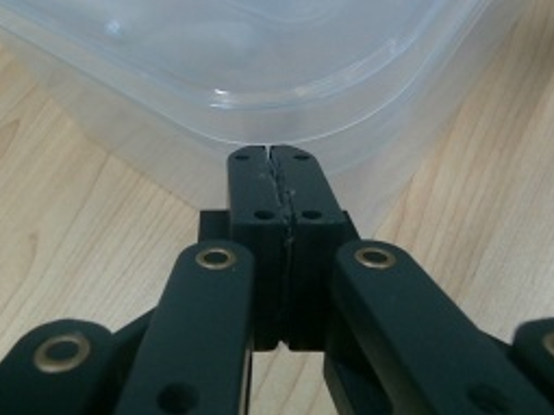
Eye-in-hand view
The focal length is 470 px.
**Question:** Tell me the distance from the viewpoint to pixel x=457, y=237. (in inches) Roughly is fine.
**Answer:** Roughly 8 in

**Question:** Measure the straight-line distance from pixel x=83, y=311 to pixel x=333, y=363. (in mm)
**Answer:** Roughly 152 mm

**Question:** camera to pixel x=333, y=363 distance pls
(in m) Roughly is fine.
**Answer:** Roughly 0.08 m

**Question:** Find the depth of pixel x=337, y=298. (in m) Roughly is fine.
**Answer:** Roughly 0.08 m

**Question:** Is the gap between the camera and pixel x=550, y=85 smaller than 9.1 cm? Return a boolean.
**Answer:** False

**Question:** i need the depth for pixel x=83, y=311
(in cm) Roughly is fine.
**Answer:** Roughly 20 cm

